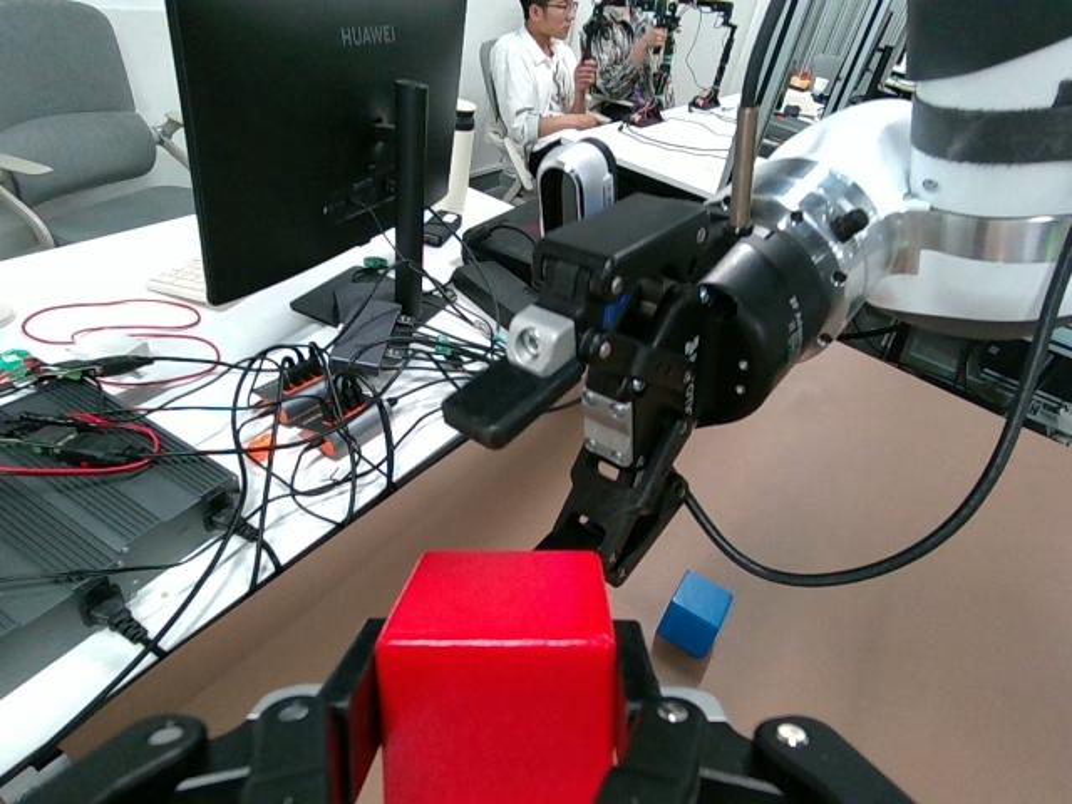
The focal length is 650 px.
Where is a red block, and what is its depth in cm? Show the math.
Pixel: (496, 674)
Edge pixels: (377, 677), (615, 677)
Size in the image = 615 − 377 = 238 px
True size ≈ 4.9 cm
Depth = focal length × true size ÷ size in the image = 650 × 4.9 ÷ 238 = 13.4 cm
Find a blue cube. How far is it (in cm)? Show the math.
Pixel: (697, 610)
Edge pixels: (679, 646), (712, 584)
Size in the image = √((712 − 679)² + (646 − 584)²) = 70 px
True size ≈ 6.7 cm
Depth = focal length × true size ÷ size in the image = 650 × 6.7 ÷ 70 = 62.2 cm
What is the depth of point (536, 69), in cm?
226.4
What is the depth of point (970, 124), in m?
0.26
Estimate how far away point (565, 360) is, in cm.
25.6
